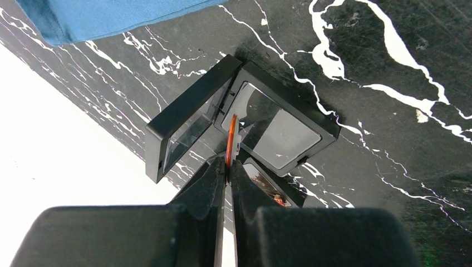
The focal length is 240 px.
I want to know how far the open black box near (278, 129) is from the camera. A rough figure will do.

I'd estimate 16 cm.

